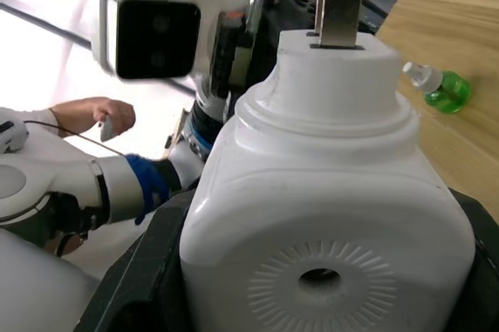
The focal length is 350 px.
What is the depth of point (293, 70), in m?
0.06
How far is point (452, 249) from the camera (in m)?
0.06
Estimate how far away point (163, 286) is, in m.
0.06
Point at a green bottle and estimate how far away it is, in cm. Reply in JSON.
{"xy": [447, 91], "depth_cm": 38.2}
